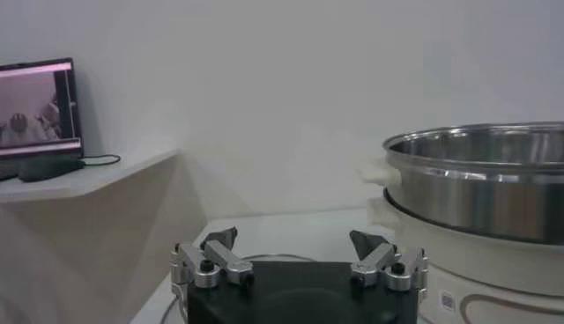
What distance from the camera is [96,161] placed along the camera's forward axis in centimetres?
65.3

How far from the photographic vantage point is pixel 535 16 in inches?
23.87

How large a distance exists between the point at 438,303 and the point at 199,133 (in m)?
0.62

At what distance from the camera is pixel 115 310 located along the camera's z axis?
2.987 ft

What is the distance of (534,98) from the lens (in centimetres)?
64.4

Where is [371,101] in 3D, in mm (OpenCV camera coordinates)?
(209, -146, 688)

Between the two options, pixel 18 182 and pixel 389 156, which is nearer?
pixel 389 156

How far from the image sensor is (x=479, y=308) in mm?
311

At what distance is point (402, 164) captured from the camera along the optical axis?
0.36 metres

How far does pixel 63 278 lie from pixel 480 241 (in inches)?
44.18

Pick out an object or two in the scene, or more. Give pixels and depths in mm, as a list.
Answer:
- steamer (476, 180): 285 mm

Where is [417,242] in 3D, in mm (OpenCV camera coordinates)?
(169, 100, 363)

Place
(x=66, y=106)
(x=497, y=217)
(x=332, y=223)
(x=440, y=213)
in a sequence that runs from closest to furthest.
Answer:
(x=497, y=217) < (x=440, y=213) < (x=332, y=223) < (x=66, y=106)

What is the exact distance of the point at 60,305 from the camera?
36.71 inches

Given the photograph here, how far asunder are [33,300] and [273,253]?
0.91m

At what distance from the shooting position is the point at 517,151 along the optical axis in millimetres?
441

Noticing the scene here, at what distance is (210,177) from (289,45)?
39.0 cm
